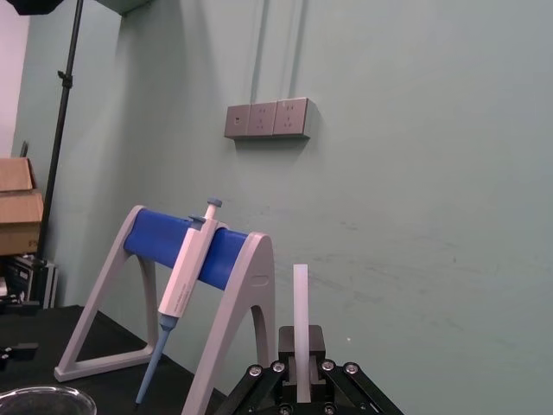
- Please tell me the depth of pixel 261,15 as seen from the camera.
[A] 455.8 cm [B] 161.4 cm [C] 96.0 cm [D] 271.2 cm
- [C] 96.0 cm
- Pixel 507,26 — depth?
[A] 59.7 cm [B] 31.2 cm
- [A] 59.7 cm
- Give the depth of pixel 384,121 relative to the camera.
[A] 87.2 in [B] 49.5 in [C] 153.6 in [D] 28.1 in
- [D] 28.1 in
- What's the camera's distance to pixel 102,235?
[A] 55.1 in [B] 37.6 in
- [A] 55.1 in
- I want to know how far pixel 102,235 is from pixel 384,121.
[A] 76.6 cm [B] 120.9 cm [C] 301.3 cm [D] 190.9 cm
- [B] 120.9 cm
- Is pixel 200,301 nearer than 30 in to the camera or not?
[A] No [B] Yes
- [A] No
